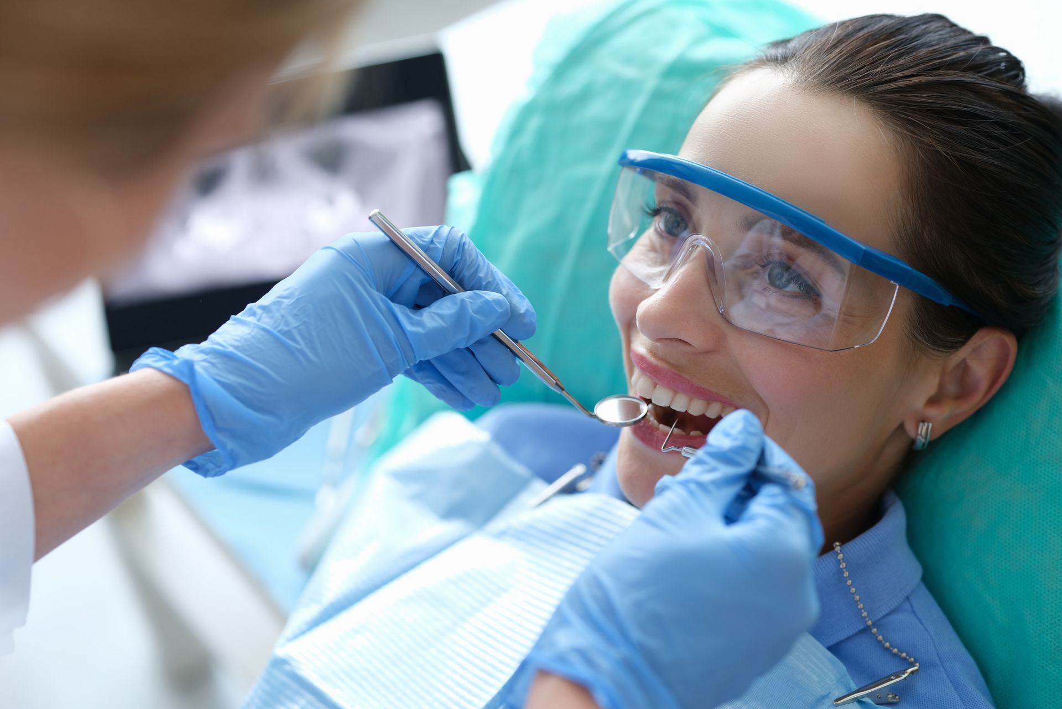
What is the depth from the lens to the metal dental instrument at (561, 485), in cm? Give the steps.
Edge pixels: (531, 507), (586, 465)
Actual size across the view ≈ 3.3 cm
Size in pixels = √((586 - 531)² + (507 - 465)²) = 69 px
Focal length ≈ 1800 px
Depth = focal length · actual size / size in pixels = 1800 · 3.3 / 69 = 86.1 cm
